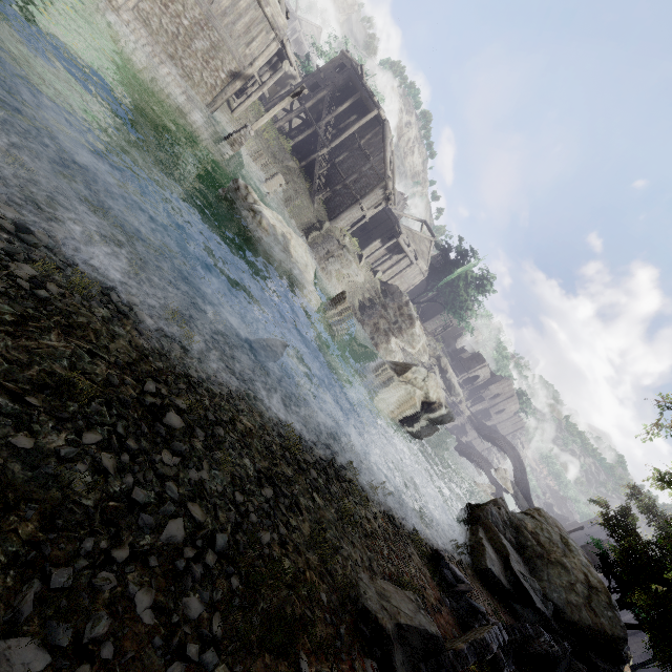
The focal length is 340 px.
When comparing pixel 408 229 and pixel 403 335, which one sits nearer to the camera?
pixel 403 335

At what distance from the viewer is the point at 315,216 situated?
30.3 meters

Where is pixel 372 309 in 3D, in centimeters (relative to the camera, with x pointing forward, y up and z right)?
(3409, 272, 368)

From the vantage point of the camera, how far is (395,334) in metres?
37.5

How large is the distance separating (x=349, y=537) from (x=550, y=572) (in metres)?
14.4

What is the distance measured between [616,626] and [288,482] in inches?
616

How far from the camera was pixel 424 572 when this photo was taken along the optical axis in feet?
24.5

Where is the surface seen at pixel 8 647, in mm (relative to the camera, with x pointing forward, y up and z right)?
(1719, -1593, -1673)

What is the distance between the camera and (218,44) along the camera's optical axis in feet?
56.4

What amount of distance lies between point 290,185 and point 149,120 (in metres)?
15.8

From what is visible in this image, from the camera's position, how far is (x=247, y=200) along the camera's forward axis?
45.4ft

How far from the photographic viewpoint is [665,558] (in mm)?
20078

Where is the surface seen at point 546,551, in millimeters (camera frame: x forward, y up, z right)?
(15508, -9959, 9717)

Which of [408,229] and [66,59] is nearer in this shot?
[66,59]

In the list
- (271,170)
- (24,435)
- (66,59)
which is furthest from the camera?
(271,170)

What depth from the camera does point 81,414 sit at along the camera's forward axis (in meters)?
3.10

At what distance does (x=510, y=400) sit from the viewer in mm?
75688

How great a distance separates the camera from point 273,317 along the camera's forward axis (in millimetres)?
12477

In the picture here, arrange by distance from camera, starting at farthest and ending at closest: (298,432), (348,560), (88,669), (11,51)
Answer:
1. (11,51)
2. (298,432)
3. (348,560)
4. (88,669)

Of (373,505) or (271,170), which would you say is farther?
(271,170)

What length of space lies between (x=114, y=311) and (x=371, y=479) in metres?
7.47

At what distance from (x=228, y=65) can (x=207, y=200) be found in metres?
9.69

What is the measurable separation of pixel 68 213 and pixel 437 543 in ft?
40.1
